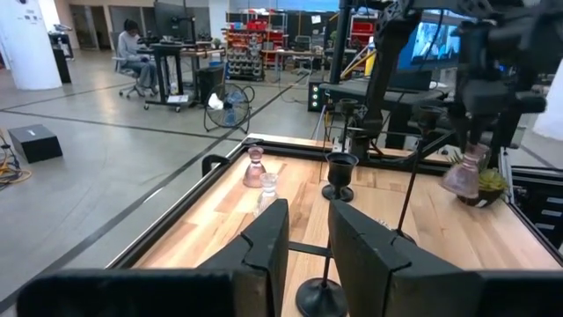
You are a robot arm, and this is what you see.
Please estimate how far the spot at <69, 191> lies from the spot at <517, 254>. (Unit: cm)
258 cm.
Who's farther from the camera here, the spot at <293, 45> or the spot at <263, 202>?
The spot at <293, 45>.
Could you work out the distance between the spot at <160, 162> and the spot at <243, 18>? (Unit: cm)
312 cm.
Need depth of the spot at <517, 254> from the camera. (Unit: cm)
45 cm.
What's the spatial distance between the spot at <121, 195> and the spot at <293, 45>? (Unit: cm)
334 cm.
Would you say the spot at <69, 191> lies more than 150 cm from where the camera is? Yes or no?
Yes.
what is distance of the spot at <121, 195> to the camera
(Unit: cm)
205 cm.
